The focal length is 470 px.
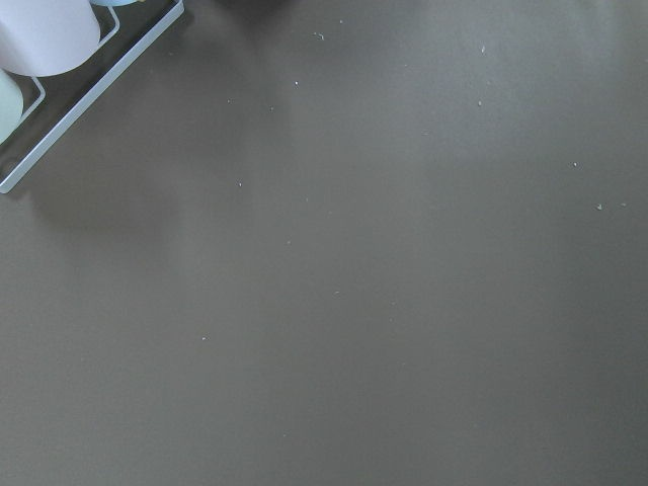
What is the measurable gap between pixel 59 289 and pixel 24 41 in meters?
0.18

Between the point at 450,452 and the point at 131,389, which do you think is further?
the point at 450,452

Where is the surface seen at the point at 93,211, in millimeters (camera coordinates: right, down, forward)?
(-192, -29, 391)

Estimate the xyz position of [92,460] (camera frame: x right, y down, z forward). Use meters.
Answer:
(-0.177, 0.164, 0.359)

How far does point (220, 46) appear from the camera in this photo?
434 mm

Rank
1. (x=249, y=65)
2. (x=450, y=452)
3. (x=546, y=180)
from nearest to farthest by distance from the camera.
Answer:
(x=450, y=452) → (x=249, y=65) → (x=546, y=180)

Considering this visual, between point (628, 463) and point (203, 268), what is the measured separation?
16.56 inches

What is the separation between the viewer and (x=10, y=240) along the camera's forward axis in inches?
14.83

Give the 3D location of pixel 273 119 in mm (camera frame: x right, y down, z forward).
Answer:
(-46, -115, 430)

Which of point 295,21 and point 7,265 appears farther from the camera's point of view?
point 295,21

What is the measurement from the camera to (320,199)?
1.390ft

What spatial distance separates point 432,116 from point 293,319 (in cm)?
23.6

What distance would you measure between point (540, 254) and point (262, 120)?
28.9 centimetres

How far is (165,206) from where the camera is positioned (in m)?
0.40

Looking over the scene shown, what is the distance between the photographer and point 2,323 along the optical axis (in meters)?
0.36

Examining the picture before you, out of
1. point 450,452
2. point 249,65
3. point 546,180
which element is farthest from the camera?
point 546,180

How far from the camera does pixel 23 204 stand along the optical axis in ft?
1.26

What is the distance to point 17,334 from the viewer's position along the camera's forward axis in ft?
1.20

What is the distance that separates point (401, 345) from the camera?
412mm

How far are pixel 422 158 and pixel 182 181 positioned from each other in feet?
0.72

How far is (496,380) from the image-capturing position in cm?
42.1

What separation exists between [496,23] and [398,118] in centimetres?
15.7

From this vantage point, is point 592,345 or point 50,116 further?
point 592,345
